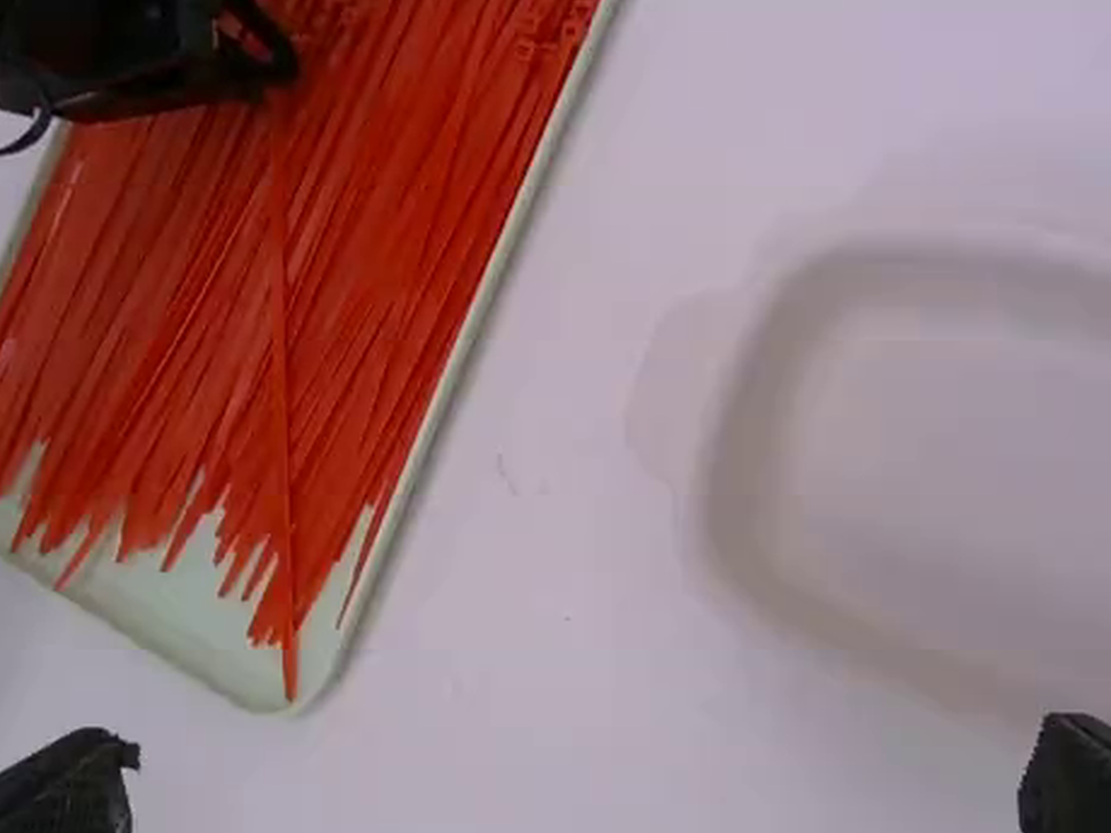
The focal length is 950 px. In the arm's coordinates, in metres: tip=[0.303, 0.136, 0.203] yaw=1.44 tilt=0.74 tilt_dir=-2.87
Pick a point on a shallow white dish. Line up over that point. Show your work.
Shallow white dish: pixel (1010, 493)
Where the gripper would land: (828, 675)
Gap right in the picture ≈ 0.060 m
Gap up in the picture ≈ 0.056 m
Picture right, in the arm's axes = (cos(yaw), sin(yaw)) = (cos(1.44), sin(1.44)) = (0.130, 0.991)
Picture up, in the arm's axes = (-sin(yaw), cos(yaw)) = (-0.991, 0.130)
Move = gap right × picture right + gap up × picture up = 0.060 × (0.130, 0.991) + 0.056 × (-0.991, 0.130) = (-0.048, 0.067) m
Goal = tip + move = (0.303, 0.136) + (-0.048, 0.067) = (0.255, 0.203) m
Distance to move = √((-0.048)² + 0.067²) = 0.082 m
Lined up already (within 0.02 m)? 0.082 ≥ 0.02, so no
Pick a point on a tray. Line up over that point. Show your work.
Tray: pixel (160, 621)
Where the gripper would land: (828, 675)
Gap right in the picture ≈ -0.279 m
Gap up in the picture ≈ 0.020 m
Picture right, in the arm's axes = (cos(yaw), sin(yaw)) = (cos(1.44), sin(1.44)) = (0.130, 0.991)
Picture up, in the arm's axes = (-sin(yaw), cos(yaw)) = (-0.991, 0.130)
Move = gap right × picture right + gap up × picture up = -0.279 × (0.130, 0.991) + 0.020 × (-0.991, 0.130) = (-0.056, -0.274) m
Goal = tip + move = (0.303, 0.136) + (-0.056, -0.274) = (0.247, -0.138) m
Distance to move = √((-0.056)² + (-0.274)²) = 0.280 m
Lined up already (within 0.02 m)? 0.280 ≥ 0.02, so no
